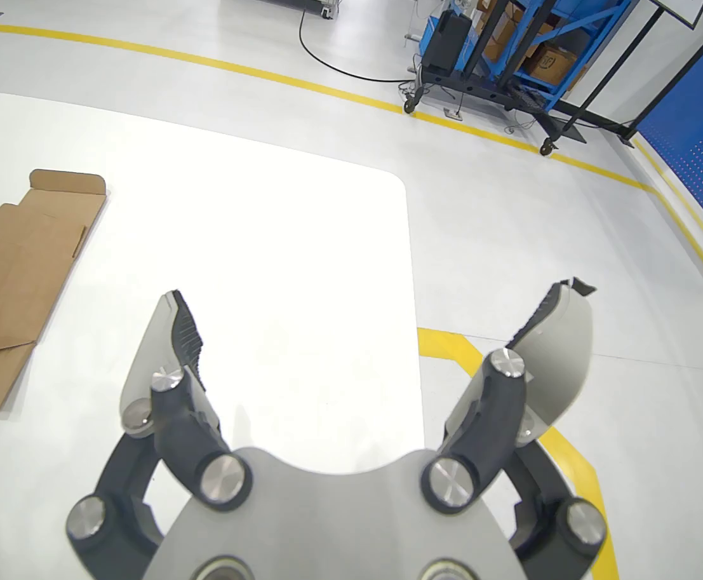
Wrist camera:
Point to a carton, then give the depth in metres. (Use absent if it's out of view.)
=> column 11, row 259, 0.25 metres
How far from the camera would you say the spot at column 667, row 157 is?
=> 2.29 metres
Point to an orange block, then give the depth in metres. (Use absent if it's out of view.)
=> absent
